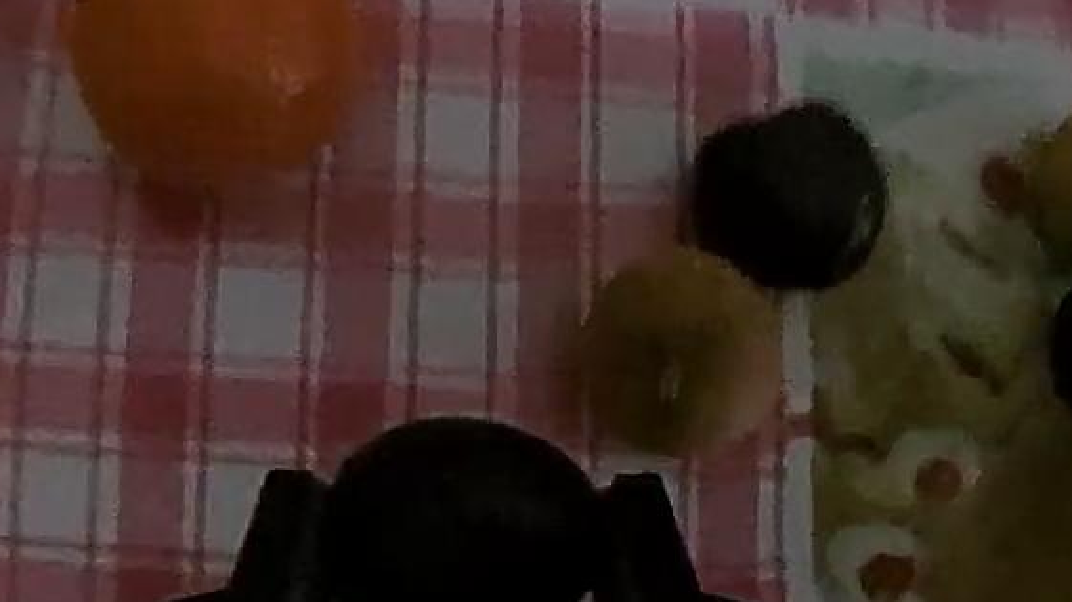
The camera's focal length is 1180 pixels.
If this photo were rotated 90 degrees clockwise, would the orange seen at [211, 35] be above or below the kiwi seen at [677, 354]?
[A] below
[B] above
B
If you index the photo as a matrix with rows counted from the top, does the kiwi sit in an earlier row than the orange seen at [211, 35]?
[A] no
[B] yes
A
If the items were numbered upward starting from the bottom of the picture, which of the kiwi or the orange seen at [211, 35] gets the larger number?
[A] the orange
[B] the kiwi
A
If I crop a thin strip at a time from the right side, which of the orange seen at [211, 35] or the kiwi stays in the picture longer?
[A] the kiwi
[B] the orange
B
